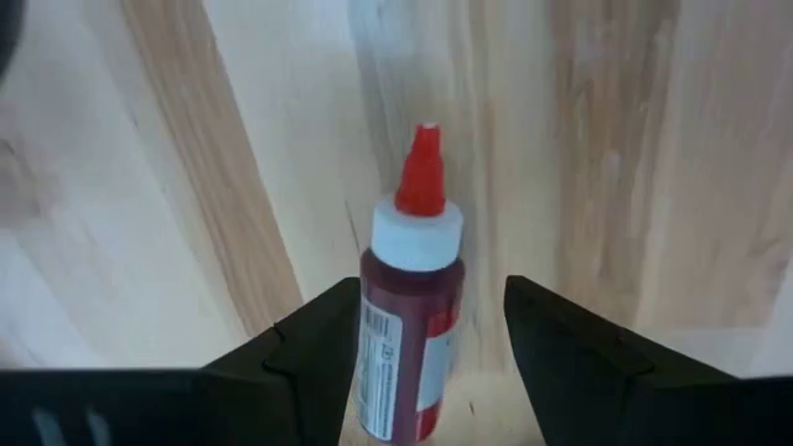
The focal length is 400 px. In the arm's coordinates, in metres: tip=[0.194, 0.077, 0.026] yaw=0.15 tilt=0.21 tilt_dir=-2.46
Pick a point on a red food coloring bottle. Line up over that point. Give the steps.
Red food coloring bottle: at (411, 325)
Going straight down, the gripper lands at: (436, 296)
Error right in the image ≈ -0.006 m
Error up in the image ≈ -0.008 m
Image right, in the arm's axes = (cos(yaw), sin(yaw)) = (cos(0.15), sin(0.15)) = (0.989, 0.149)
Image up, in the arm's axes = (-sin(yaw), cos(yaw)) = (-0.149, 0.989)
Move = error right * image right + error up * image up = -0.006 * (0.989, 0.149) + (-0.008) * (-0.149, 0.989) = (-0.005, -0.009) m
Goal = tip + move = (0.194, 0.077) + (-0.005, -0.009) = (0.189, 0.068) m
Distance to move = sqrt((-0.005)^2 + (-0.009)^2) = 0.010 m
Already lined up (within 0.02 m)? 0.010 < 0.02, so yes
